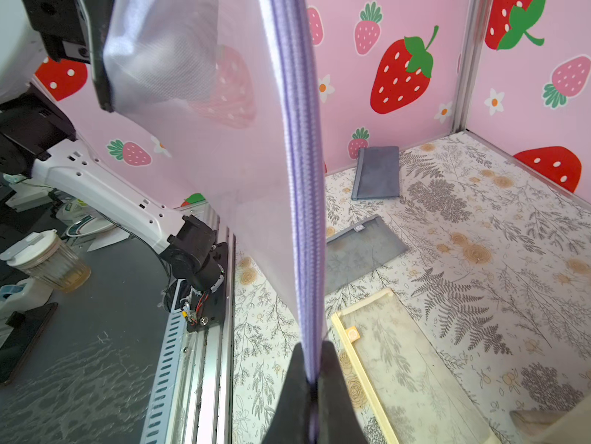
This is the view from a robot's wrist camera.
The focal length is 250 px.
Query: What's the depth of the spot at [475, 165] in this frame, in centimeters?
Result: About 59.4 cm
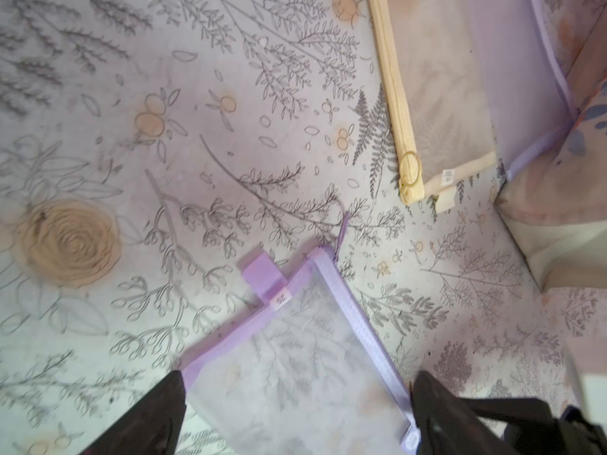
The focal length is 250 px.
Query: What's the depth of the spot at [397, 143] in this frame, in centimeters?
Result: About 19.3 cm
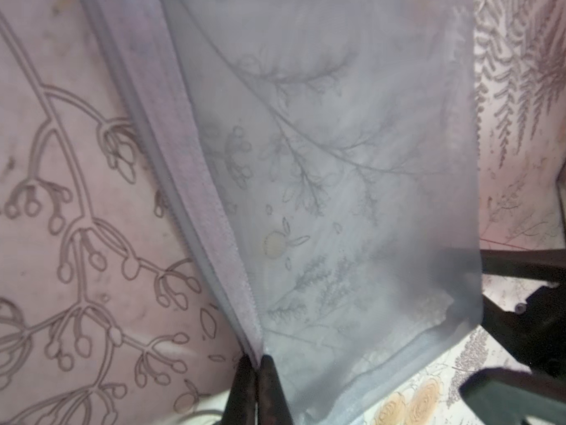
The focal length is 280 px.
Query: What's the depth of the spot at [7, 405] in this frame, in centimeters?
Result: About 5.8 cm
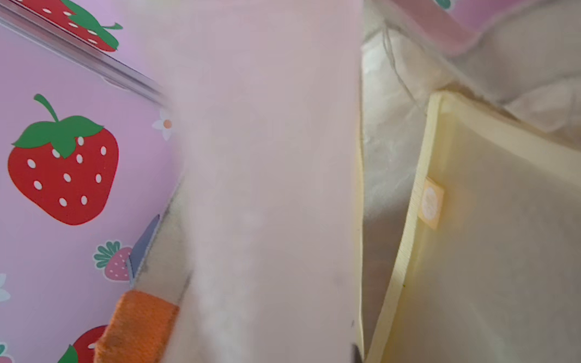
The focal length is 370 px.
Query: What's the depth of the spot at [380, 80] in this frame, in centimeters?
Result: About 16.4 cm
